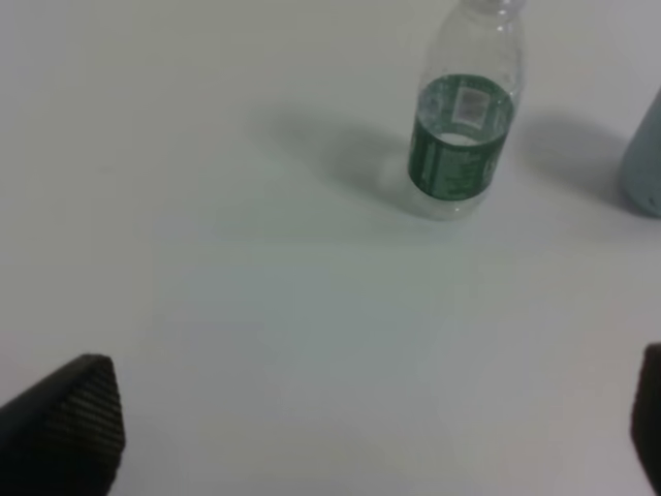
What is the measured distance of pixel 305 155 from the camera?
0.47 metres

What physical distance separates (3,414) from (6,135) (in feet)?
1.39

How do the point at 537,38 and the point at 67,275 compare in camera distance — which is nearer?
the point at 67,275

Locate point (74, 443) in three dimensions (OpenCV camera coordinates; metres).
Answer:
(-0.046, 0.034, 0.111)

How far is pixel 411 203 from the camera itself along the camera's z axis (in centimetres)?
44.1

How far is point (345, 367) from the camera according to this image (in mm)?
361

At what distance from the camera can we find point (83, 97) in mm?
494

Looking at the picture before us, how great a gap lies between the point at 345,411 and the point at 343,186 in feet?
0.56

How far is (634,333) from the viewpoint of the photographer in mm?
383

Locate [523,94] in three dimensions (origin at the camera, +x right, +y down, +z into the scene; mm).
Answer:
(152, -128, 514)

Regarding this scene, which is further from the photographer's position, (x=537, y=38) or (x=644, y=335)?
(x=537, y=38)

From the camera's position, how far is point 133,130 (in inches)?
18.66

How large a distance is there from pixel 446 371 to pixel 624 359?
107 mm

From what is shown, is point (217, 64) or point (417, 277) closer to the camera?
point (417, 277)

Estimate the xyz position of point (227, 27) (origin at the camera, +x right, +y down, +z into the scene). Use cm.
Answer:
(-9.6, -19.8, 55.8)

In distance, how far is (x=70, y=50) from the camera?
0.53 metres

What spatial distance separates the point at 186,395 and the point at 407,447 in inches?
4.86

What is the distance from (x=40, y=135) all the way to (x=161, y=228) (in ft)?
0.44

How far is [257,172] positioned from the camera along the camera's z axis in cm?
45.3

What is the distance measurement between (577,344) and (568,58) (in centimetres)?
28.7

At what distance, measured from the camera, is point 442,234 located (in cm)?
42.5
